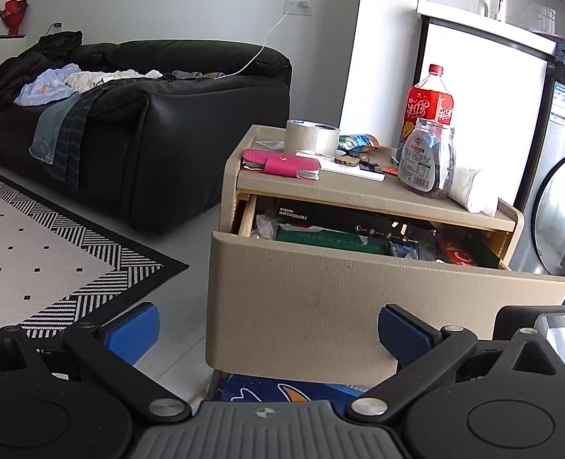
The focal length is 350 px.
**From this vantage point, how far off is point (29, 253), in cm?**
88.4

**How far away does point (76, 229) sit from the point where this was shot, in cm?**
107.6

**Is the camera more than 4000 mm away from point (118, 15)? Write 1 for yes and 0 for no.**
0

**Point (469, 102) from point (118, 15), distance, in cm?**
251.0

